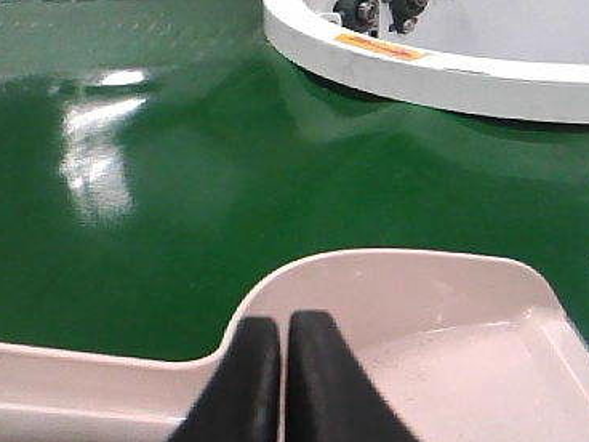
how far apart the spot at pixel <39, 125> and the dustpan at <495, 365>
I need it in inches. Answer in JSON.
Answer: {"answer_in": 16.1}
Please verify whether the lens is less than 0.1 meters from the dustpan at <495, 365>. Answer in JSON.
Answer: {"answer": false}
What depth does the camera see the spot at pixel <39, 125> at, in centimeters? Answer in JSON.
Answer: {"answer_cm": 60.6}
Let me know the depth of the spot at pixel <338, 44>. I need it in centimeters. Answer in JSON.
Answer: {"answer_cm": 63.7}
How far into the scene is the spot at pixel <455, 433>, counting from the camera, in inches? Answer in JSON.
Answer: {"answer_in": 12.4}
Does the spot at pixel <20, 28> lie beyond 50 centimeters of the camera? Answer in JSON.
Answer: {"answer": true}
